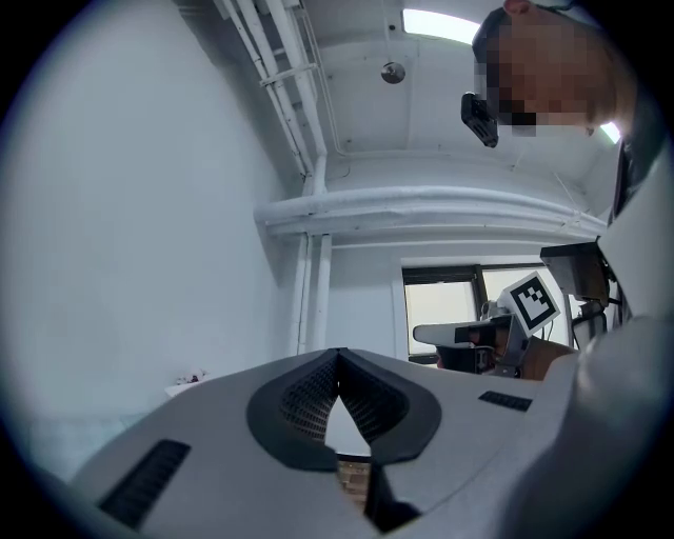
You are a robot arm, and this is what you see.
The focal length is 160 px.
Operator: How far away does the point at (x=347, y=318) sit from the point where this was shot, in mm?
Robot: 1294 mm
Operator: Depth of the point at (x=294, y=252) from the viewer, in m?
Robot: 1.630 m
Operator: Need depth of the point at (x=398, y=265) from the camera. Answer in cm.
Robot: 137.3 cm
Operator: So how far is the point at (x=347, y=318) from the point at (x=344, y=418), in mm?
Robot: 870 mm
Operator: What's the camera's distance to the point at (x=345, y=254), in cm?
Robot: 149.5 cm
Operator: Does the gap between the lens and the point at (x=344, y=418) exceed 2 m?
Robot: No
